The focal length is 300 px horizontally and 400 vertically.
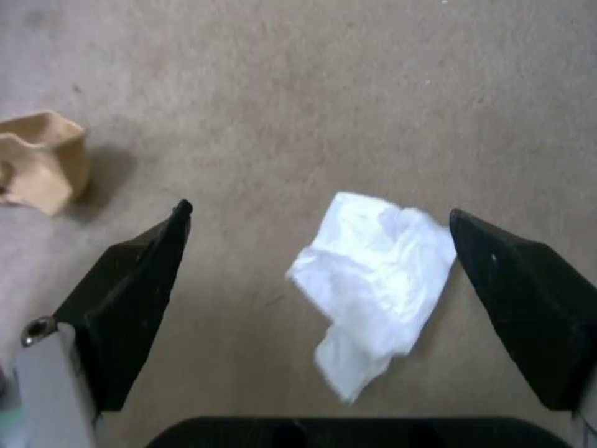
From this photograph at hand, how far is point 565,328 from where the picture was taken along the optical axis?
71mm

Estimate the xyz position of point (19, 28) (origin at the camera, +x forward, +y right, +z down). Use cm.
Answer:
(45.1, -41.8, -22.0)

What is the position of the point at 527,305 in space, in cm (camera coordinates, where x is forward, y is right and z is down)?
(8.2, 6.3, 1.7)

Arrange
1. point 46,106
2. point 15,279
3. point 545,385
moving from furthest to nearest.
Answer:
point 46,106, point 15,279, point 545,385

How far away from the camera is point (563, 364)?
0.07 meters

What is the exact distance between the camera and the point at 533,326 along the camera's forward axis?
0.08 m

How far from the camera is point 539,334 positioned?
7.9 centimetres

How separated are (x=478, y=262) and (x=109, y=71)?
434 mm

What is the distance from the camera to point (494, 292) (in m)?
0.10

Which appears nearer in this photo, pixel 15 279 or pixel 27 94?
pixel 15 279

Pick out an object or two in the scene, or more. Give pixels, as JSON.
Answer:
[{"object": "crumpled white paper", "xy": [373, 274]}]

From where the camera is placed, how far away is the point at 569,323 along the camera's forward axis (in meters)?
0.07

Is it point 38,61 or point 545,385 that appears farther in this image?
point 38,61

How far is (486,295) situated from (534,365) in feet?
0.07

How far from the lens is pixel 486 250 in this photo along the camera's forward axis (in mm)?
99

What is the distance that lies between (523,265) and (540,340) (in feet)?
0.05

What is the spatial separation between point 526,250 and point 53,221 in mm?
390

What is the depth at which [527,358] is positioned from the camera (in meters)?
0.08
